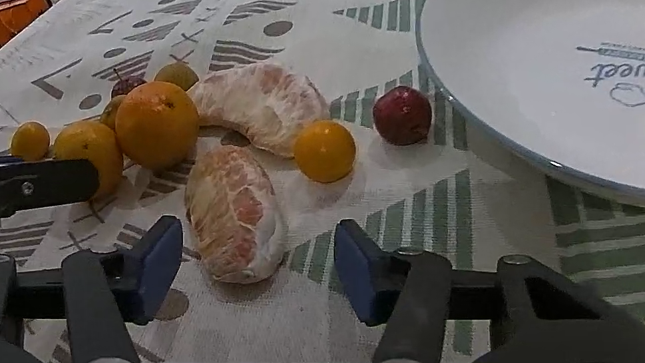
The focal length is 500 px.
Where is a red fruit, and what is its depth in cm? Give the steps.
Pixel: (402, 113)
Opposite edges: (402, 85), (402, 146)
Size in pixels = 146 − 85 = 61 px
True size ≈ 2.5 cm
Depth = focal length × true size / size in pixels = 500 × 2.5 / 61 = 20.5 cm
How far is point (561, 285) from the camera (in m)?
0.074
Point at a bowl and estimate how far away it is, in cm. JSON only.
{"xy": [541, 16], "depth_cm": 23.2}
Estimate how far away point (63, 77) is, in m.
0.361
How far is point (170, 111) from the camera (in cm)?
23.2
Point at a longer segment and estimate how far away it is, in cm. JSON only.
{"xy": [258, 102], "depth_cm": 24.2}
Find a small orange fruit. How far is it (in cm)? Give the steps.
Pixel: (325, 149)
Opposite edges: (324, 120), (324, 183)
Size in pixels = 183 − 120 = 63 px
True size ≈ 2.6 cm
Depth = focal length × true size / size in pixels = 500 × 2.6 / 63 = 20.6 cm
